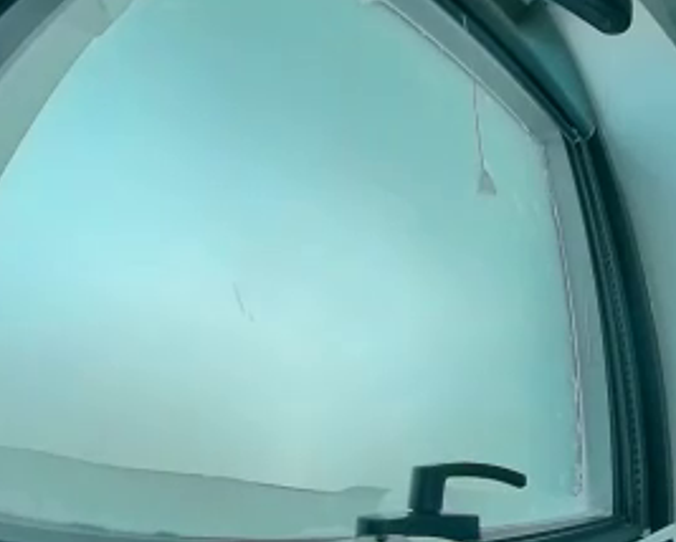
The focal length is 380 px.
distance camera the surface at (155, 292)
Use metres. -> 0.237 metres or so.
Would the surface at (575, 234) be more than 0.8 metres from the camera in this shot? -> No
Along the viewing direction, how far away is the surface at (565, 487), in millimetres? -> Estimated at 413 millimetres.
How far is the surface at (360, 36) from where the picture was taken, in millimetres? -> Looks like 503 millimetres.
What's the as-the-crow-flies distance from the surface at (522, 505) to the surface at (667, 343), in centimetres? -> Straight line: 40.3 centimetres.
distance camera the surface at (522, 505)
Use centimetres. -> Estimated at 35.2 centimetres.
